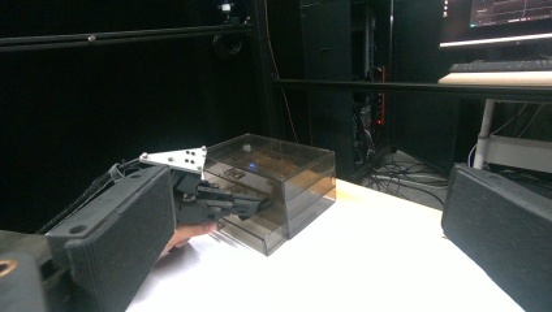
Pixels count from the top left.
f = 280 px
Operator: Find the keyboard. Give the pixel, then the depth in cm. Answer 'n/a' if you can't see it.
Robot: column 500, row 65, 118.6 cm
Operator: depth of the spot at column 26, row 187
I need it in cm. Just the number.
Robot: 93.2
